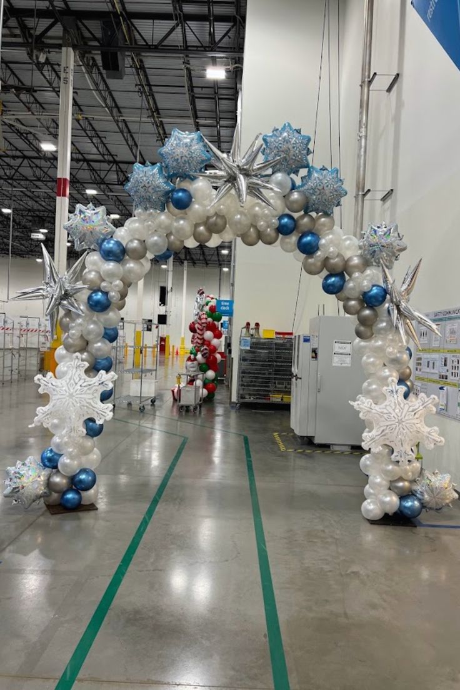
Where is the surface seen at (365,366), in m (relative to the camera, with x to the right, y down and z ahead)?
(1.39, 0.22, 5.19)

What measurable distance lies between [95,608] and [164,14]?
1330 cm

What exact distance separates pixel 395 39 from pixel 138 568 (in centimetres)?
885

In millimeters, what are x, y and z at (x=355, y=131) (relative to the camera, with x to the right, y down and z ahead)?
(2642, -4478, 10672)

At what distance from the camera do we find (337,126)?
12.4 m

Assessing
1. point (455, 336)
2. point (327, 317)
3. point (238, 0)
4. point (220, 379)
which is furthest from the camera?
point (220, 379)

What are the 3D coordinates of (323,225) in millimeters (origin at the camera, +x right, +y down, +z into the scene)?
(936, -1192, 5094)

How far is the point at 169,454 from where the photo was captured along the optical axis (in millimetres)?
7551

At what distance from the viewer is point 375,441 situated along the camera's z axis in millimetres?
4809

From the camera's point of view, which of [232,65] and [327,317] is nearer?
[327,317]

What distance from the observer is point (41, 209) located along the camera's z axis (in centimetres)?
2931

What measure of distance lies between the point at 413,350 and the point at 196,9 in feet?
33.1

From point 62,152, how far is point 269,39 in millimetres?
5815

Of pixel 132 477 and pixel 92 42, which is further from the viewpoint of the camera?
pixel 92 42

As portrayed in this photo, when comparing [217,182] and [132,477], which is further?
[132,477]

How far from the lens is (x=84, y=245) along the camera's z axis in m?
5.00

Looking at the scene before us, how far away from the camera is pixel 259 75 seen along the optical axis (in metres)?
12.5

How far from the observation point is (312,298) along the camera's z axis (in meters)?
13.0

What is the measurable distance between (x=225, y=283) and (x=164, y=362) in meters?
12.5

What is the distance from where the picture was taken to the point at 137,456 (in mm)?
7383

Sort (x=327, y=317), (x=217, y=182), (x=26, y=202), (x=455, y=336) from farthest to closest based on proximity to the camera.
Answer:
(x=26, y=202) > (x=327, y=317) > (x=455, y=336) > (x=217, y=182)

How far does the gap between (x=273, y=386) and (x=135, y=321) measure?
3712mm

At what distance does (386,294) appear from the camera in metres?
5.05
